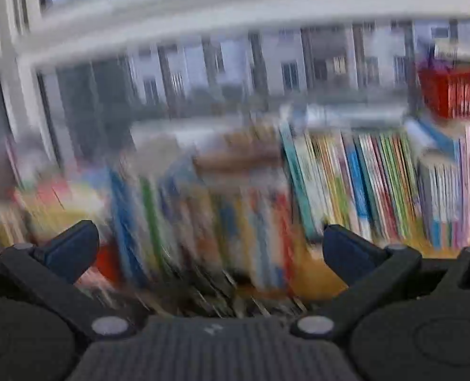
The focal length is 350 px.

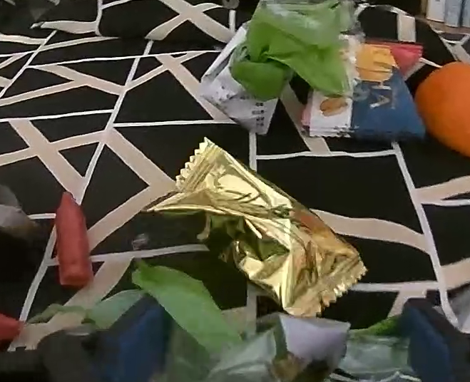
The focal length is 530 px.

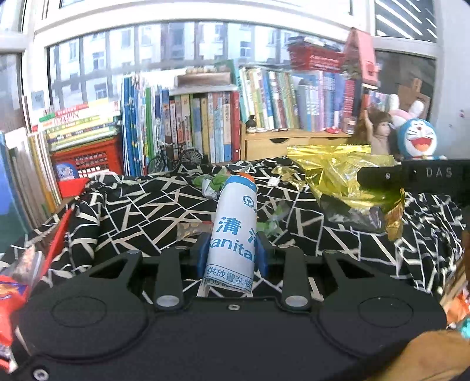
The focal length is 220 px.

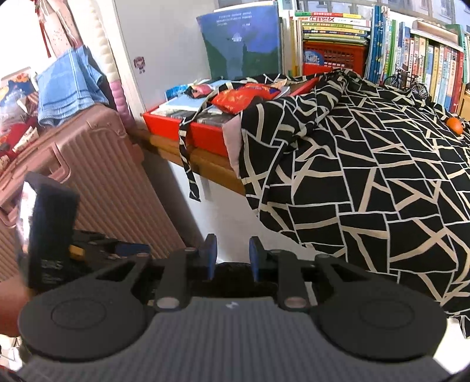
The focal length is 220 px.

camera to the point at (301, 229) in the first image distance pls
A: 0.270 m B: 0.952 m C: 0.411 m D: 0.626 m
D
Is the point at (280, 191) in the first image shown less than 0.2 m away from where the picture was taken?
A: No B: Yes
A
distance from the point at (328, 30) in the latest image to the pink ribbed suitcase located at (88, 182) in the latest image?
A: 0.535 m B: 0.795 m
B
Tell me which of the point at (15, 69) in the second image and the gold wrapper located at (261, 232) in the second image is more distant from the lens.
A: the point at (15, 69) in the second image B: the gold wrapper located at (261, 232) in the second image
A
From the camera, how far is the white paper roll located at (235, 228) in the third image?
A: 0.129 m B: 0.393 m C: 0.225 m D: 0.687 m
A
